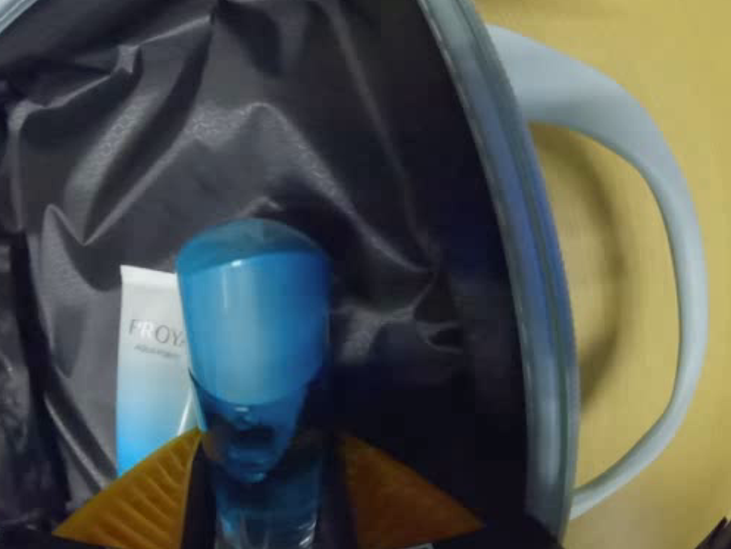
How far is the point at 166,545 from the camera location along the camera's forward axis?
70 mm

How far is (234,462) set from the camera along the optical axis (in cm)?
10.7

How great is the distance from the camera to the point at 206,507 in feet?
0.301

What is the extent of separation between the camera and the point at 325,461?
0.115m

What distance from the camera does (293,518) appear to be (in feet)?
0.381

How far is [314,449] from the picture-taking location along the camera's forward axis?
114 mm

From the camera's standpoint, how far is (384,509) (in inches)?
3.54
